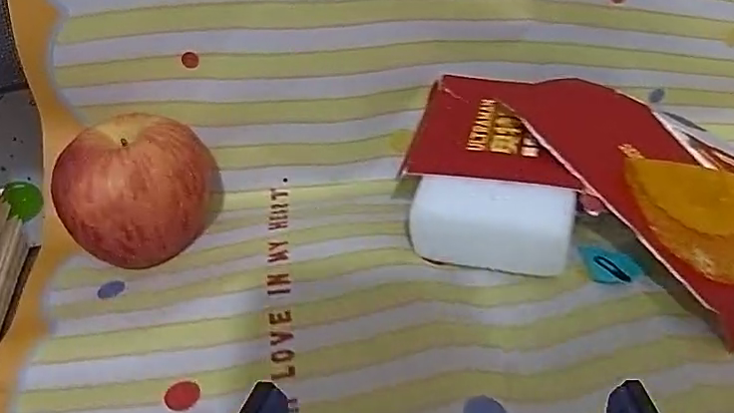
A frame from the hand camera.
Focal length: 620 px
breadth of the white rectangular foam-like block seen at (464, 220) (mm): 38
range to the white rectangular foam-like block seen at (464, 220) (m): 0.260
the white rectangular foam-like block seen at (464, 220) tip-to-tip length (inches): 2.7
